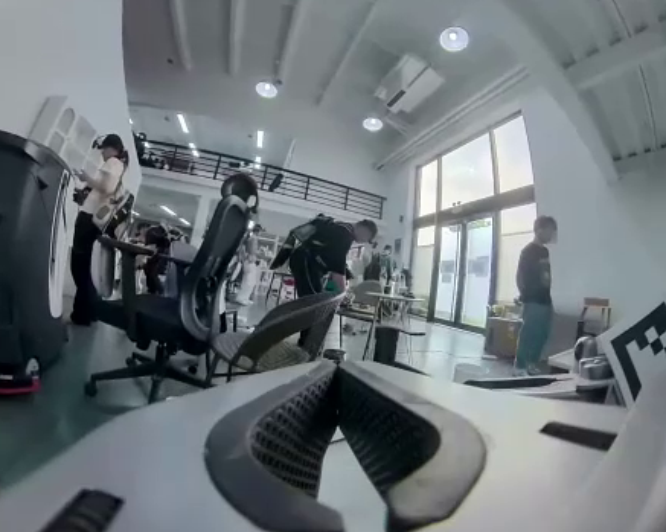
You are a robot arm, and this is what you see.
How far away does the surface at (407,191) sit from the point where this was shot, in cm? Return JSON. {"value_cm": 605.4}
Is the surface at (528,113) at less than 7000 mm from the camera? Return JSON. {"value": true}
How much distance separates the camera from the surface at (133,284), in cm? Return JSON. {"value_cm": 70.2}
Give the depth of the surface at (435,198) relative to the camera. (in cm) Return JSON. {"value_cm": 544.8}
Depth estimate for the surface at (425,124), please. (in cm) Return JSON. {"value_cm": 497.3}
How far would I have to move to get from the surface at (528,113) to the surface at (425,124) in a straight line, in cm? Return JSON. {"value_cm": 257.3}
